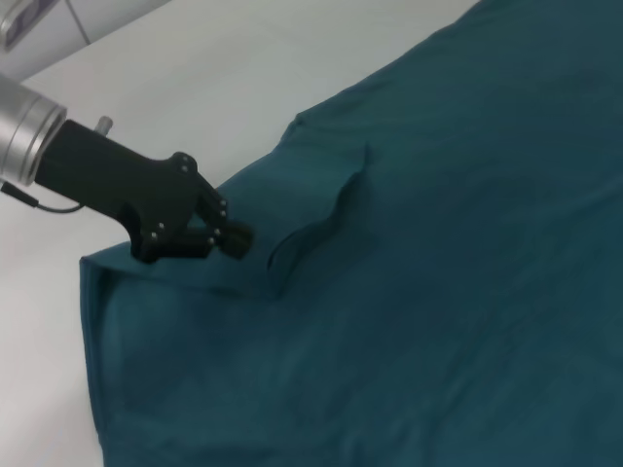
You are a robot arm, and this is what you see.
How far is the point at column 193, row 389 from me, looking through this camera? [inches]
approx. 16.4in
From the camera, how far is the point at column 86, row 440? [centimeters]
approx. 40.9cm
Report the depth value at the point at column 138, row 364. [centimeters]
approx. 44.0cm
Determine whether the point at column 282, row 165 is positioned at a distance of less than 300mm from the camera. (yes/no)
no
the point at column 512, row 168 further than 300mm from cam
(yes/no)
yes
